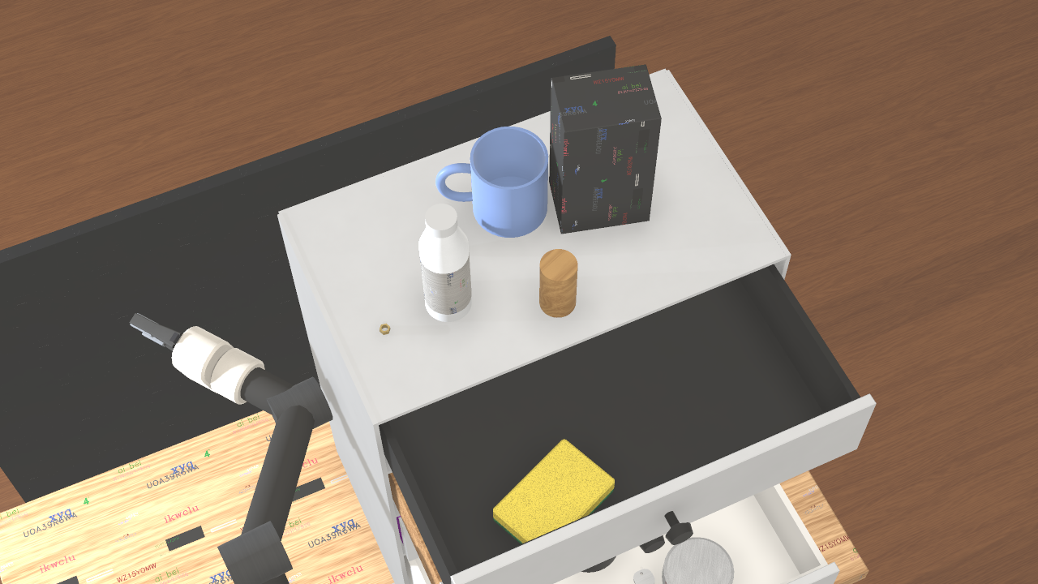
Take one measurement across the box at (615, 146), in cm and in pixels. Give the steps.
Physical size ≈ 11.3 cm
Endpoints: (550, 156), (658, 141)
Size in pixels = sqrt((658 - 550)^2 + (156 - 141)^2) = 109 px
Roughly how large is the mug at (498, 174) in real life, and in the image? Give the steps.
Physical size ≈ 10.5 cm
Endpoints: (472, 148), (543, 219)
Size in pixels = sqrt((543 - 472)^2 + (219 - 148)^2) = 100 px
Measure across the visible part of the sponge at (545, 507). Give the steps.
Physical size ≈ 11.2 cm
Endpoints: (515, 538), (592, 461)
Size in pixels = sqrt((592 - 515)^2 + (538 - 461)^2) = 109 px
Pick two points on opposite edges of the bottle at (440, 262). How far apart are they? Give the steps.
Physical size ≈ 4.5 cm
Endpoints: (421, 264), (468, 260)
Size in pixels = sqrt((468 - 421)^2 + (264 - 260)^2) = 47 px
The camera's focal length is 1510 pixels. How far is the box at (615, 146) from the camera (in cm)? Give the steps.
Depth = focal length * physical size / size in pixels = 1510 * 11.3 / 109 = 156.5 cm
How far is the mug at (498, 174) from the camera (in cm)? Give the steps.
Depth = focal length * physical size / size in pixels = 1510 * 10.5 / 100 = 158.6 cm
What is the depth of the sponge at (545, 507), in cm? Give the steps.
Depth = focal length * physical size / size in pixels = 1510 * 11.2 / 109 = 155.2 cm
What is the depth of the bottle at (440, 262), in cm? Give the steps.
Depth = focal length * physical size / size in pixels = 1510 * 4.5 / 47 = 144.6 cm
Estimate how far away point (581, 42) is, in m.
3.670
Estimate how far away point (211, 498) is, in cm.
203.9
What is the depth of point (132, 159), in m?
3.495
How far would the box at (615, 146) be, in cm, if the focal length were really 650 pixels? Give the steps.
Depth = focal length * physical size / size in pixels = 650 * 11.3 / 109 = 67.4 cm
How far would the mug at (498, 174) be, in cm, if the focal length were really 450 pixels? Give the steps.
Depth = focal length * physical size / size in pixels = 450 * 10.5 / 100 = 47.2 cm
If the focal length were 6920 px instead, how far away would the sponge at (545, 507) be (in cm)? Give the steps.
Depth = focal length * physical size / size in pixels = 6920 * 11.2 / 109 = 711.0 cm
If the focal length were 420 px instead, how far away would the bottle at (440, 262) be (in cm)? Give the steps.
Depth = focal length * physical size / size in pixels = 420 * 4.5 / 47 = 40.2 cm
